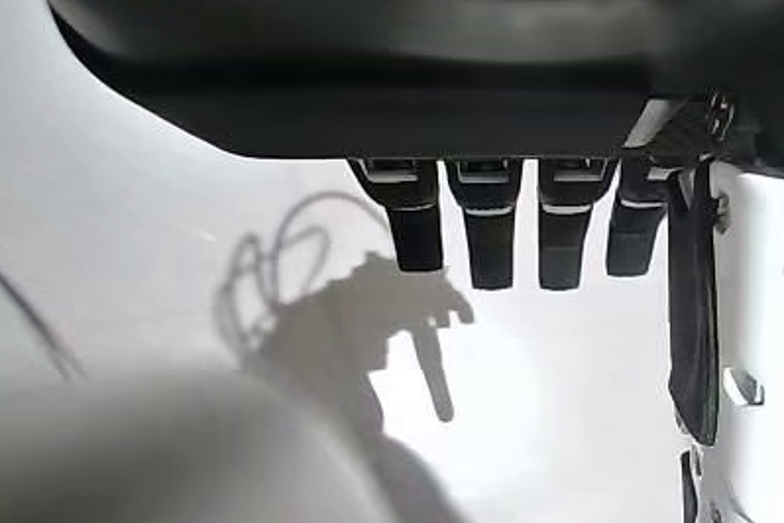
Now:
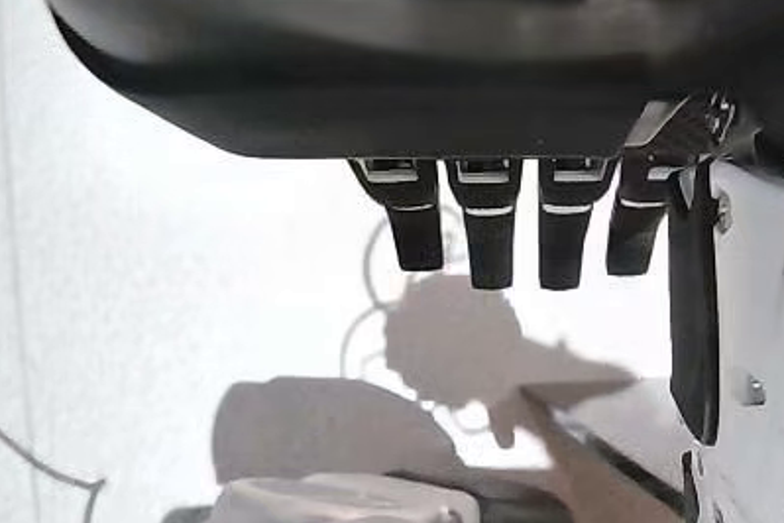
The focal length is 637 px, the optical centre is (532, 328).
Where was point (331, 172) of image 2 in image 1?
hidden
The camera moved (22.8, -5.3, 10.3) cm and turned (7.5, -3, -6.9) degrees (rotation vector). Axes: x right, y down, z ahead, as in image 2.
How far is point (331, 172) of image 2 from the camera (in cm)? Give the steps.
Same point in image 1: hidden, so can't triangulate
Estimated depth ~ 53.5 cm
